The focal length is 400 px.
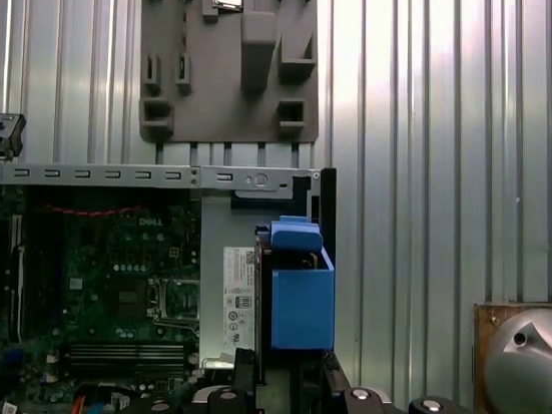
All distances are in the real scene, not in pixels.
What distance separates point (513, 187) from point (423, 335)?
209mm

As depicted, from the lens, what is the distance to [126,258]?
42.7 centimetres

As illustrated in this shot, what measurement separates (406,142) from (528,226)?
18.1cm

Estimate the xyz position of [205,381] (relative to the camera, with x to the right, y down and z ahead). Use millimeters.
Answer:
(-77, 190, 430)

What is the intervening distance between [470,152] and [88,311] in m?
0.48

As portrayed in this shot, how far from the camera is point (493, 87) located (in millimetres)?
488

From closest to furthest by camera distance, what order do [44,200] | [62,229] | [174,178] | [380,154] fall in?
[174,178] → [44,200] → [62,229] → [380,154]

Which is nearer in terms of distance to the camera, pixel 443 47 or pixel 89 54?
pixel 89 54

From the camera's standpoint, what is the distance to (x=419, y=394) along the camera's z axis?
0.47m

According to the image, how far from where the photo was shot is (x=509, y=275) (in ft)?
1.59

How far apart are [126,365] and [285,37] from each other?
41.1 cm

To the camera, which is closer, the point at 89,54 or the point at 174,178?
the point at 174,178

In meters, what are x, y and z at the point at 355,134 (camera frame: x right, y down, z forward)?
(0.094, -0.086, 0.473)

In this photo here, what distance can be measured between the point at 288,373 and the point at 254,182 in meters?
0.17

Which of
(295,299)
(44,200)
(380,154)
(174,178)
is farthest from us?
(380,154)

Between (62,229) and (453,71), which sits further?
(453,71)

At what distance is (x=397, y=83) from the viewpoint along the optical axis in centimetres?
47.9

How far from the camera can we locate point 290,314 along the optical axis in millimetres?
127

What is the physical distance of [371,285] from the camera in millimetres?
472

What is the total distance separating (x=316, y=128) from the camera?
0.47 m

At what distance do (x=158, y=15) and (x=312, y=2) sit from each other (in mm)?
181

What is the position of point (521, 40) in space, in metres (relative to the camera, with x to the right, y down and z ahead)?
(0.304, -0.207, 0.494)

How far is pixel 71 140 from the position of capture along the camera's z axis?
1.464 feet
